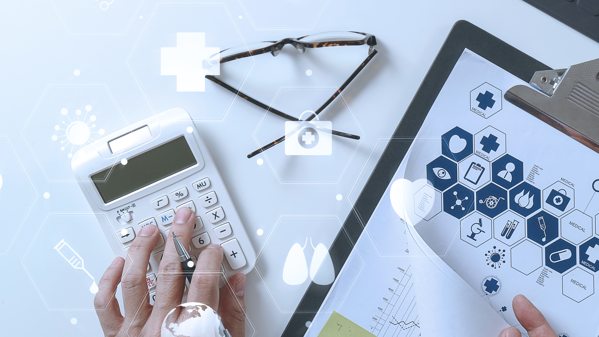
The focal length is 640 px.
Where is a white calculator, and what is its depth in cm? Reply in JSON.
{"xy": [160, 188], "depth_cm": 49.4}
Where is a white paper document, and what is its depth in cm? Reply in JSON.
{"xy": [487, 253], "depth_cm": 51.6}
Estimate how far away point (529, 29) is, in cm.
52.5
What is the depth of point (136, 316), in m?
0.50
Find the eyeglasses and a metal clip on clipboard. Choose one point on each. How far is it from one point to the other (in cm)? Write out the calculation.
Eyeglasses: pixel (301, 47), depth: about 51.3 cm
Metal clip on clipboard: pixel (582, 105), depth: about 51.1 cm
Gap across the image: about 22.8 cm
Depth gap = 51.3 - 51.1 = 0.2 cm
Straight-line distance = sqrt(gap across the image^2 + depth gap^2) = sqrt(22.8^2 + 0.2^2) = 22.8 cm
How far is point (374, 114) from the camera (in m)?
0.52
